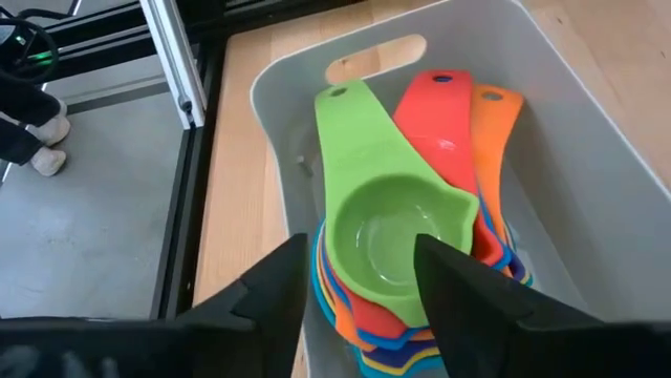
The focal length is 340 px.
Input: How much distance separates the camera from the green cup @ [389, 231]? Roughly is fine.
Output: 125 mm.
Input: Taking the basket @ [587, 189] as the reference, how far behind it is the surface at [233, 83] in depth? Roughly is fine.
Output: 148 mm.
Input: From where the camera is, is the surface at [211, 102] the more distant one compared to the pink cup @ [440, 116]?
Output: Yes.
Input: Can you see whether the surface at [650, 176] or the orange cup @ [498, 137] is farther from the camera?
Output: The orange cup @ [498, 137].
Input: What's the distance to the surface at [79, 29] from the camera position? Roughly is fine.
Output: 352 mm.
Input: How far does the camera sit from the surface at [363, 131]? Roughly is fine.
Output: 148 mm.
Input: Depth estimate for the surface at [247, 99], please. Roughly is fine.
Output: 277 mm.
